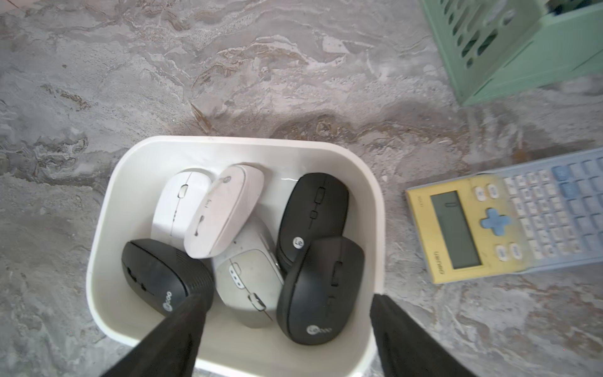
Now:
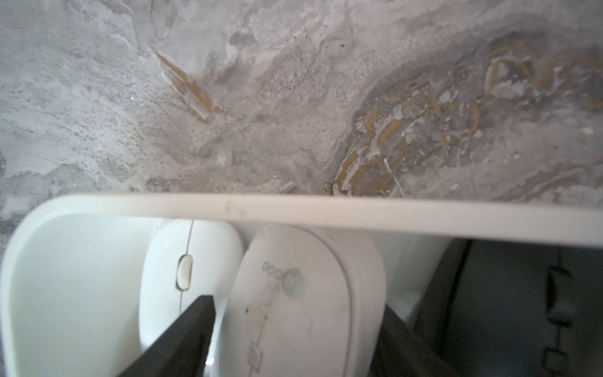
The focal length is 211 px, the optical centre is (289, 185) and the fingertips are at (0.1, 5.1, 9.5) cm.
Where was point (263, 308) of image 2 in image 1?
[213, 186]
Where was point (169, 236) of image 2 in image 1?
[179, 177]
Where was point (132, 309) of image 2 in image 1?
[151, 209]
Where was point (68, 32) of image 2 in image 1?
[149, 89]
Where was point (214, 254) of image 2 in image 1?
[198, 185]
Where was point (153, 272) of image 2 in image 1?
[168, 190]
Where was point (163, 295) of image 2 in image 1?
[170, 199]
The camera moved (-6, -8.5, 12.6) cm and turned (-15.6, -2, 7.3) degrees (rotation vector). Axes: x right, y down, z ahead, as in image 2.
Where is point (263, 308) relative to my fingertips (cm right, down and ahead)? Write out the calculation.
In image 1: (213, 186)
Lens distortion: small
With the camera's turn undone = (213, 186) rotated by (15.6, 2, -7.3) degrees = (216, 137)
Shift in y = 137 - 308 = -171 px
Pixels from centre = 137 - 185 = -48 px
Depth = (focal length * move down - pixels from centre * move ahead) / shift = (211 * (-8.5) - (-48) * 12.6) / (-171) = (-1793.5 - (-604.8)) / (-171) = -1188.7 / (-171) = 7.0 cm
Right of the camera ≈ -0.8 cm
Down from the camera ≈ 3.8 cm
Offset = (right, down, depth) - fingertips = (-0.8, 3.8, 7.0) - (0.1, 5.1, 9.5) = (-0.9, -1.3, -2.5) cm
Is that point where the fingertips would close? no
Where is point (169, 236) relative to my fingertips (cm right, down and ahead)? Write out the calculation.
In image 1: (179, 177)
Lens distortion: small
With the camera's turn undone = (179, 177) rotated by (15.6, 2, -7.3) degrees = (180, 133)
Shift in y = 133 - 236 = -103 px
Pixels from centre = 133 - 185 = -52 px
Depth = (focal length * move down - pixels from centre * move ahead) / shift = (211 * (-8.5) - (-52) * 12.6) / (-103) = (-1793.5 - (-655.2)) / (-103) = -1138.3 / (-103) = 11.1 cm
Right of the camera ≈ -6.3 cm
Down from the camera ≈ 2.5 cm
Offset = (right, down, depth) - fingertips = (-6.3, 2.5, 11.1) - (0.1, 5.1, 9.5) = (-6.4, -2.6, 1.6) cm
Is that point where the fingertips would close? no
